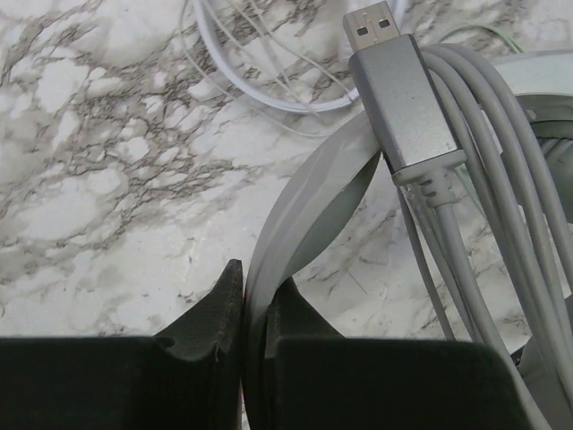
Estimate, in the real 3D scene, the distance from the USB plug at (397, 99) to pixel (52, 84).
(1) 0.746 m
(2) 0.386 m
2
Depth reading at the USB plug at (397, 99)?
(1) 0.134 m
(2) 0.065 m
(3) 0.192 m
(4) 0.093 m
4
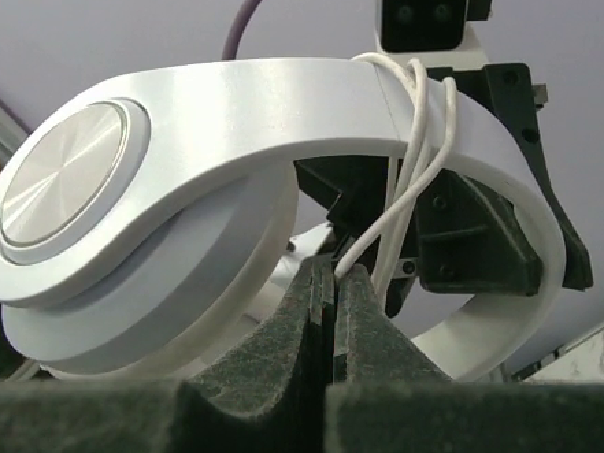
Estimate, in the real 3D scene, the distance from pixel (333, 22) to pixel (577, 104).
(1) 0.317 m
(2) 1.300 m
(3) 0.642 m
1
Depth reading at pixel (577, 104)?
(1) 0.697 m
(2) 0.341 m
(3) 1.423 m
1
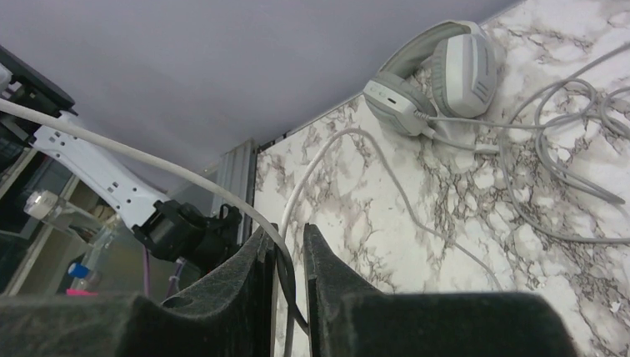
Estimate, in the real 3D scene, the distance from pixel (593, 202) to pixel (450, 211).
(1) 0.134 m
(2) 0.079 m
1
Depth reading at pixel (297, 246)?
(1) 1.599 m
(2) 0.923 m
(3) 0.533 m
3
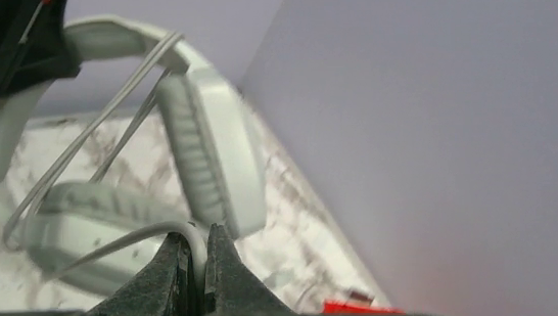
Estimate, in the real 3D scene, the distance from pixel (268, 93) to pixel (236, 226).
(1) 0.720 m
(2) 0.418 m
1
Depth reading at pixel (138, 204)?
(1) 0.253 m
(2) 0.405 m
1
